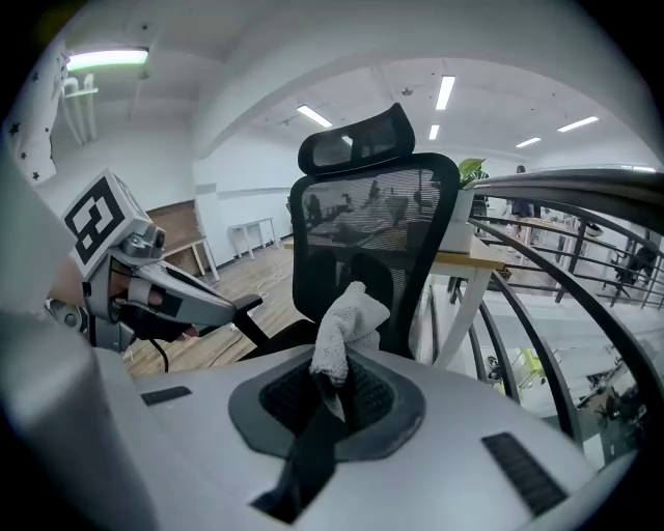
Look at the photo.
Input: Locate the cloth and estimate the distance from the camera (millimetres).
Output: 347,322, 105 mm
